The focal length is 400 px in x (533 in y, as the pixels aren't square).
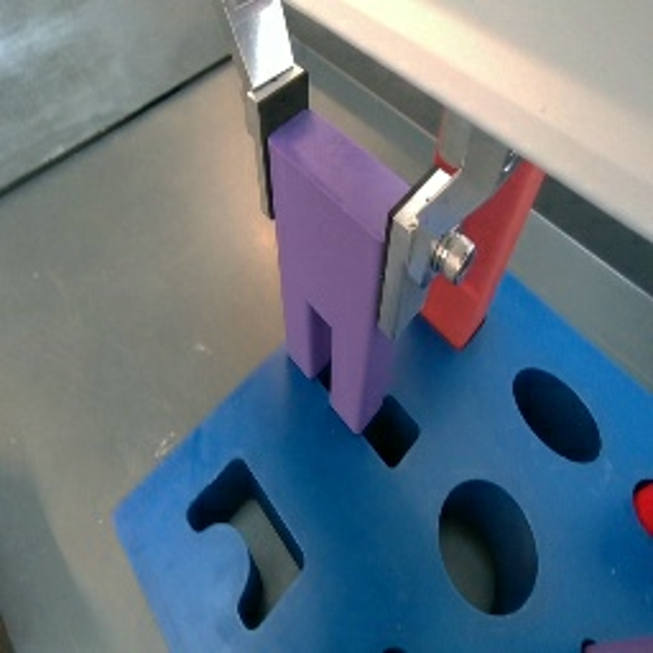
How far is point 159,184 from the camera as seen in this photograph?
1.146ft

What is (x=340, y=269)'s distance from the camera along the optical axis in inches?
5.47

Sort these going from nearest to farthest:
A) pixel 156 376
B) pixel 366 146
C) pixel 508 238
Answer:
pixel 508 238 < pixel 156 376 < pixel 366 146

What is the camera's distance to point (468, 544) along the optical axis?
22.0cm

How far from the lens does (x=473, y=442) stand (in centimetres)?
19.5

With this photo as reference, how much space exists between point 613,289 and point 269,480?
28.3 centimetres

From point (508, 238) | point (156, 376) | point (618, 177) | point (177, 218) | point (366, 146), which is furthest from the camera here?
point (366, 146)

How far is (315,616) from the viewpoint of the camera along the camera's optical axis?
0.163 meters

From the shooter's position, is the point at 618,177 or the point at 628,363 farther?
the point at 628,363

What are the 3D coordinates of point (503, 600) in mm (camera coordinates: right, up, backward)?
(91, -102, -194)

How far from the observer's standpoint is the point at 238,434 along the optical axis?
19.7 cm

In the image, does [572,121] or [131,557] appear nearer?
[572,121]

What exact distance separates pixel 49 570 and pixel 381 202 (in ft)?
0.756

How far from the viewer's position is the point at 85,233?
324 mm

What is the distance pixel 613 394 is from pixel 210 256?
0.271 meters

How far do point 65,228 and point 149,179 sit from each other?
74mm

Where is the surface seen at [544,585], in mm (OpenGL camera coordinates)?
(96, -83, -167)

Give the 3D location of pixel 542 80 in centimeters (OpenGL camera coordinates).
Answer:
(3.6, 3.0, -6.4)

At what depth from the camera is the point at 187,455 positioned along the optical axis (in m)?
0.192

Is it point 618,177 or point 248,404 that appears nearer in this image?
point 618,177

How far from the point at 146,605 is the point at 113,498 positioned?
5.2cm

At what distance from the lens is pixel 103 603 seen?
209mm

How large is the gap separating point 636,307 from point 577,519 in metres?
0.181
